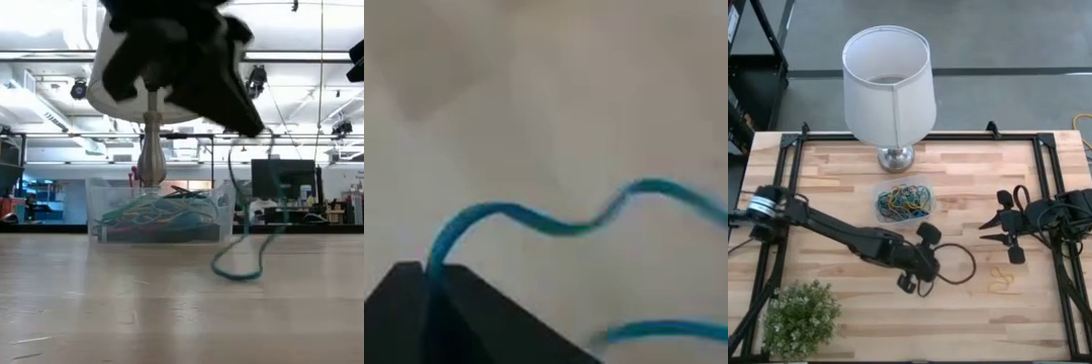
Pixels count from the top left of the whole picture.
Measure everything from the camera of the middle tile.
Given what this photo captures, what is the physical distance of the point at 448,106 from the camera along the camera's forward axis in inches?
8.68

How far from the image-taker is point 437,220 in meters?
0.21

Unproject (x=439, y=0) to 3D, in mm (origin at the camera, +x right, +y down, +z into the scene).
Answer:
(-34, -58, 227)

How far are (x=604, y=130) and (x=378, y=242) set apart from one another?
0.08 meters

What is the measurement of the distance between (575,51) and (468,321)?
14.1 centimetres

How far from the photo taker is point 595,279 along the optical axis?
201 millimetres

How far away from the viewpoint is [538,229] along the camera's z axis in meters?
0.21

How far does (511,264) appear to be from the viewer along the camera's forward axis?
207mm

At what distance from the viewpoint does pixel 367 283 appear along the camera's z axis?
216 millimetres

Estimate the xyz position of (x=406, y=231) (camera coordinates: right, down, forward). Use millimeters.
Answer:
(-43, 15, 216)

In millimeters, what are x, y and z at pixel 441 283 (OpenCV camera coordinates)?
(-14, 14, 97)

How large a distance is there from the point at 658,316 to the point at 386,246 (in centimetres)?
8.1

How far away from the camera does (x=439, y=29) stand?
0.740ft

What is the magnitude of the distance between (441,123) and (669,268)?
7.8cm

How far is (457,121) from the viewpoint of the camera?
8.62 inches

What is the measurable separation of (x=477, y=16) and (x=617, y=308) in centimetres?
9.7

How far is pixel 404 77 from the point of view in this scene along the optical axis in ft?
0.74
